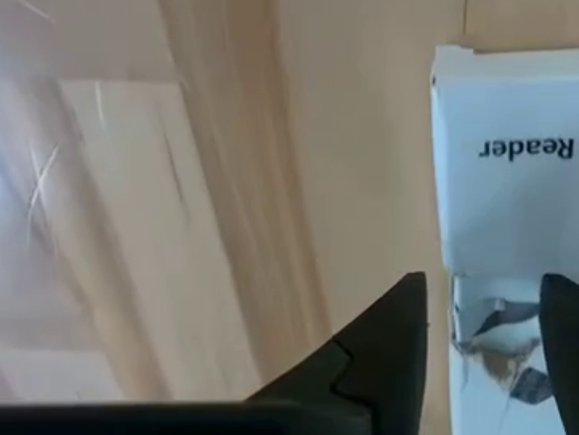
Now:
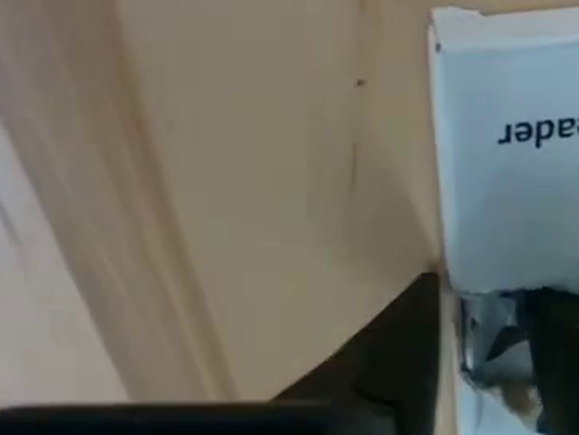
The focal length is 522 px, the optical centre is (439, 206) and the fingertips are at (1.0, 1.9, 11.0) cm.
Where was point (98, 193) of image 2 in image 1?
[248, 173]
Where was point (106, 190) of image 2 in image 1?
[254, 170]
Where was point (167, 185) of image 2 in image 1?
[299, 165]
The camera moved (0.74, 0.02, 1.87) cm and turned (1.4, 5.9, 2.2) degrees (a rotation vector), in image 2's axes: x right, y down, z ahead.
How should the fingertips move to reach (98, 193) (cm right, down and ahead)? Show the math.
In image 1: (248, 173)
Lens distortion: small
Without the rotation = (248, 173) rotated by (-1.4, -5.9, -2.2) degrees = (184, 193)
Parallax in x = 184 − 98 = 86 px
Pixels from centre = 184 − 439 = -255 px
Depth = (focal length × move right − pixels from centre × move ahead) / parallax = (522 × 0.74 − (-255) × 1.87) / 86 = (386.28 − (-476.85)) / 86 = 863.13 / 86 = 10.0 cm
Right of the camera = (x − centre x) × depth / focal length = (98 − 439) × 10.0 / 522 = -6.5 cm
Down from the camera = (y − centre y) × depth / focal length = (193 − 206) × 10.0 / 522 = -0.2 cm
From the fingertips = (right, down, depth) − fingertips = (-6.5, -0.2, 10.0) − (1.0, 1.9, 11.0) = (-7.5, -2.1, -1.0) cm
If I closed now, would that point be between the fingertips? no
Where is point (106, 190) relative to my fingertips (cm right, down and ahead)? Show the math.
In image 1: (254, 170)
Lens distortion: small
Without the rotation = (254, 170) rotated by (-1.4, -5.9, -2.2) degrees = (190, 190)
Parallax in x = 190 − 106 = 84 px
Pixels from centre = 190 − 439 = -249 px
Depth = (focal length × move right − pixels from centre × move ahead) / parallax = (522 × 0.74 − (-249) × 1.87) / 84 = (386.28 − (-465.63)) / 84 = 851.91 / 84 = 10.1 cm
Right of the camera = (x − centre x) × depth / focal length = (106 − 439) × 10.1 / 522 = -6.4 cm
Down from the camera = (y − centre y) × depth / focal length = (190 − 206) × 10.1 / 522 = -0.3 cm
From the fingertips = (right, down, depth) − fingertips = (-6.4, -0.3, 10.1) − (1.0, 1.9, 11.0) = (-7.4, -2.2, -0.9) cm
If I closed now, would that point be between the fingertips? no
